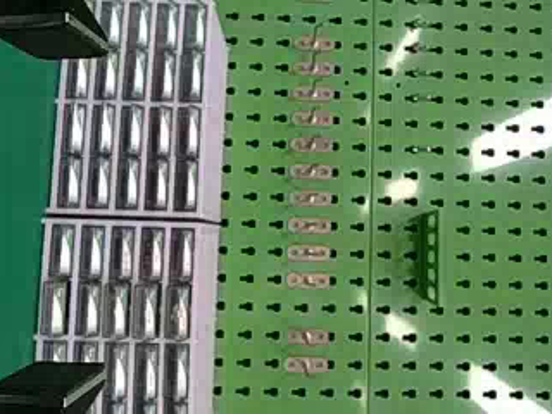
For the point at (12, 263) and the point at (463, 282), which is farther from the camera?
The point at (463, 282)
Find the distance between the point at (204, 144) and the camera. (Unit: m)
~0.548 meters
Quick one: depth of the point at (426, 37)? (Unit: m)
~0.709 meters
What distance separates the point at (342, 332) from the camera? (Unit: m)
~0.664 meters
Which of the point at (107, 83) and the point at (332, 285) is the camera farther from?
The point at (332, 285)
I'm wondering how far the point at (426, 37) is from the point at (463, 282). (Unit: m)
~0.477 meters
